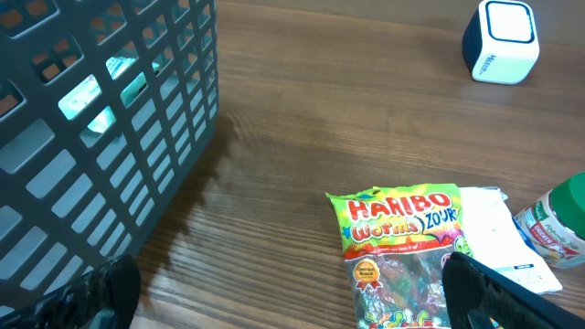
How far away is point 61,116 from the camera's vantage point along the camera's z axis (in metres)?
0.145

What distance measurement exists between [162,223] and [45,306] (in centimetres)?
27.4

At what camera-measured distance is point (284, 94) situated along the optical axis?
1.515 ft

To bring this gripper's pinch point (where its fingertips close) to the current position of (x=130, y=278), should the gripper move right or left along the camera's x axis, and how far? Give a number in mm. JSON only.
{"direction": "left", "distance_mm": 47}

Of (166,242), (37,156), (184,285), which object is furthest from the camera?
(166,242)

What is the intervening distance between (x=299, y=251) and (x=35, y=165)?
0.758 ft

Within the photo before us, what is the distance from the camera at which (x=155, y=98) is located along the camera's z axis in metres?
0.221

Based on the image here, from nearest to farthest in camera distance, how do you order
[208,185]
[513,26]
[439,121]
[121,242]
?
[121,242] → [208,185] → [439,121] → [513,26]

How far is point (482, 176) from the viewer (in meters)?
0.378

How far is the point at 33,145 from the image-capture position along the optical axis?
0.346m

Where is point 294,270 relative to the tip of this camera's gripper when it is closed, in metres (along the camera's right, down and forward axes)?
(0.003, 0.073, 0.201)

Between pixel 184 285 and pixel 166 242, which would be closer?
pixel 184 285

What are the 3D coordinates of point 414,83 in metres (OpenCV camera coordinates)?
(0.203, -0.136, 0.493)

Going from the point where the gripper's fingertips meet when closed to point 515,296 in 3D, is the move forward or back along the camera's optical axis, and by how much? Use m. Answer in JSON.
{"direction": "back", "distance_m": 0.028}

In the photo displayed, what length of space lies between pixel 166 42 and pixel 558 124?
0.548m

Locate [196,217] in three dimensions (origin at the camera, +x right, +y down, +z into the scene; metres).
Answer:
(-0.106, 0.058, 0.327)

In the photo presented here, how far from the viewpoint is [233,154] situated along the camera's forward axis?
383 millimetres

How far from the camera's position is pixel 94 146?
6.84 inches

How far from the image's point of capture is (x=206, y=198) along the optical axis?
1.121ft

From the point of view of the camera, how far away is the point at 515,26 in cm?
47.5

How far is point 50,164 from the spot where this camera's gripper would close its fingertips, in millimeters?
142

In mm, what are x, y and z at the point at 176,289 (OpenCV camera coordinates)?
(-111, 119, 282)

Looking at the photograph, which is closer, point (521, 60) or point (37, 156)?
point (37, 156)

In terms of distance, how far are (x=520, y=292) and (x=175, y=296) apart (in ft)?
0.924

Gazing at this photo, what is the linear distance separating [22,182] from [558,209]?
39.4 cm

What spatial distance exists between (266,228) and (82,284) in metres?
0.255

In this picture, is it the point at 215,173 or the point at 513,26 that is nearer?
the point at 215,173
